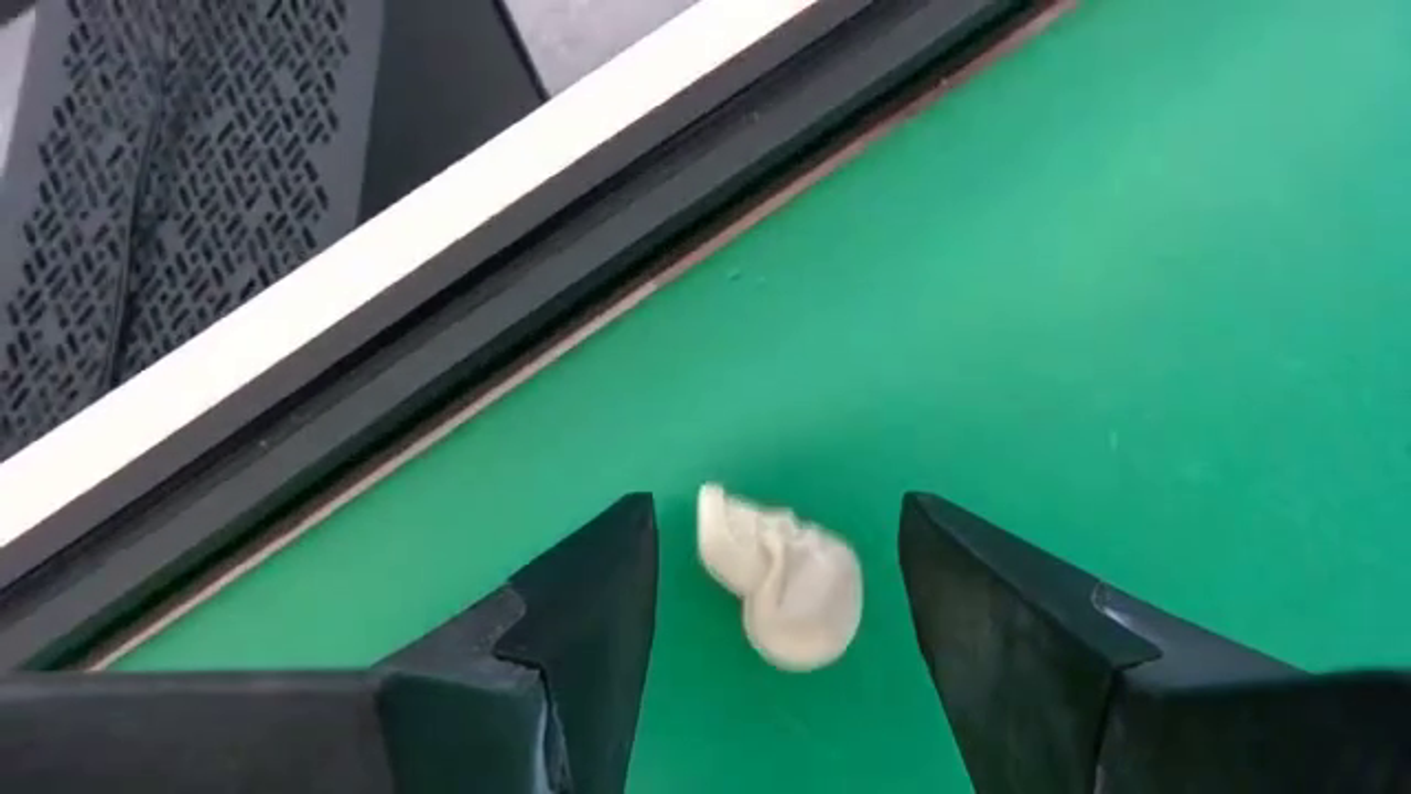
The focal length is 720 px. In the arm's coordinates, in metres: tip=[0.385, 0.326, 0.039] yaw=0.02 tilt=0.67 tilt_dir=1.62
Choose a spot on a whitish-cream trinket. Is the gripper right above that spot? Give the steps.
Whitish-cream trinket: pixel (777, 578)
Where the gripper would land: (775, 537)
Offset right in the image ≈ 0.000 m
Offset up in the image ≈ -0.007 m
Image right, in the arm's axes = (cos(yaw), sin(yaw)) = (cos(0.02), sin(0.02)) = (1.000, 0.020)
Image up, in the arm's axes = (-sin(yaw), cos(yaw)) = (-0.020, 1.000)
Move = offset right * image right + offset up * image up = 0.000 * (1.000, 0.020) + (-0.007) * (-0.020, 1.000) = (0.000, -0.007) m
New position = tip + move = (0.385, 0.326) + (0.000, -0.007) = (0.385, 0.319) m
Length of the move = sqrt(0.000^2 + (-0.007)^2) = 0.007 m
Lined up (within 0.02 m)? 0.007 < 0.02, so yes
